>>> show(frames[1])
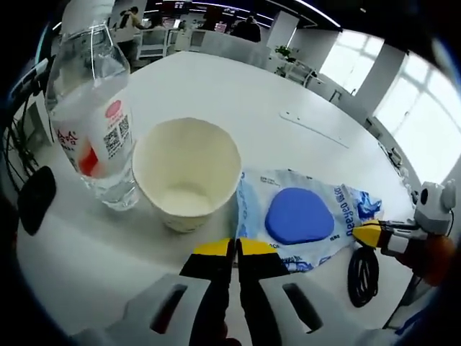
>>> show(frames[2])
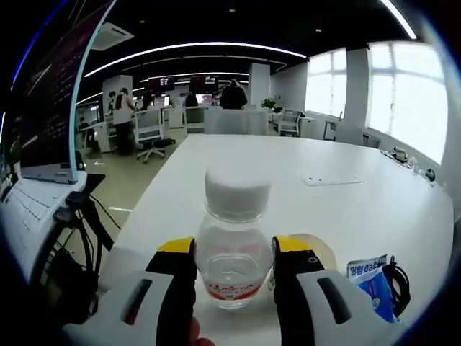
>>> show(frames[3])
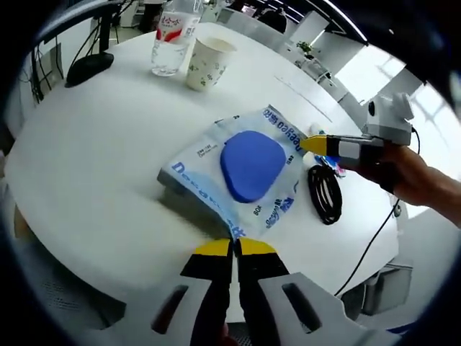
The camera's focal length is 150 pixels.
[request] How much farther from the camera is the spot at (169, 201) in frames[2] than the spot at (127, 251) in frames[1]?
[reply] 8.5 inches.
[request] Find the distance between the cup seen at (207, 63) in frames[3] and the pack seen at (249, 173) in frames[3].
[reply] Roughly 6.0 inches.
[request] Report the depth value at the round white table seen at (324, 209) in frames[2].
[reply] Roughly 11.9 inches.
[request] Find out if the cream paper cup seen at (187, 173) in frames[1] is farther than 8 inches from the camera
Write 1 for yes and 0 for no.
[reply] 0
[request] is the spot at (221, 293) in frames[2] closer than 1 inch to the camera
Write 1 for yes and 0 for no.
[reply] 0
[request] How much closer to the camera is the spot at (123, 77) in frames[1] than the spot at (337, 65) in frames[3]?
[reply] 110.1 inches.
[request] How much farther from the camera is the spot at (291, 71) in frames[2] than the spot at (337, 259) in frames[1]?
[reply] 166.3 inches.
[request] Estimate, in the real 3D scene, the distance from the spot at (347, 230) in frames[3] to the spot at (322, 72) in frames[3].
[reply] Roughly 134.8 inches.
